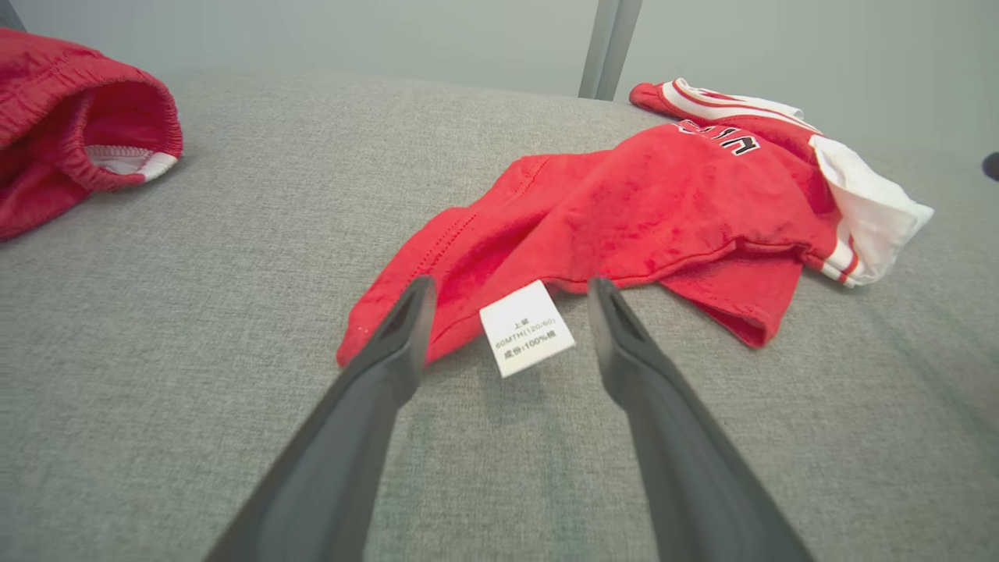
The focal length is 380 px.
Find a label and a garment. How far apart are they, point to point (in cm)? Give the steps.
Label: pixel (528, 336), depth ≈ 12.5 cm
Garment: pixel (730, 200), depth ≈ 19.7 cm
Offset in the image plane ≈ 12.4 cm
Depth offset = 19.7 - 12.5 = 7.2 cm
Straight-line distance = √(offset in the image plane² + depth offset²) = √(12.4² + 7.2²) = 14.3 cm
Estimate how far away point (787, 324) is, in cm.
18.2
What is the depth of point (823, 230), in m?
0.207
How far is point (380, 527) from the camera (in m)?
0.119
